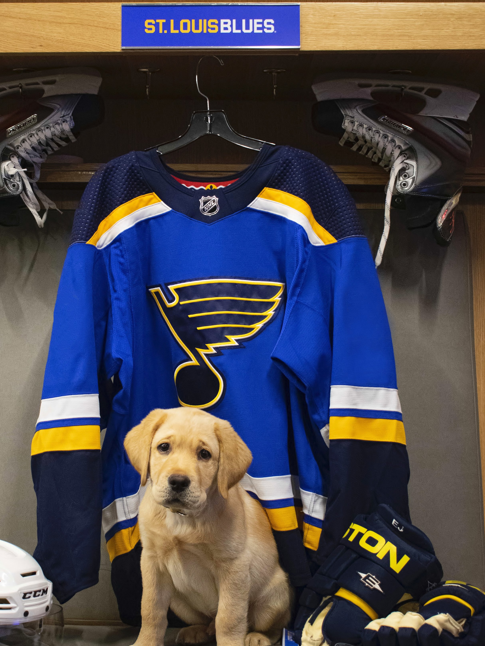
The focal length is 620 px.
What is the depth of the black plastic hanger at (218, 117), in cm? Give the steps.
Opposite edges: (156, 145), (273, 145)
Actual span ≈ 27.9 cm
Span in pixels = 273 − 156 = 117 px
Distance = focal length × actual span ÷ span in pixels = 620 × 27.9 ÷ 117 = 147.8 cm
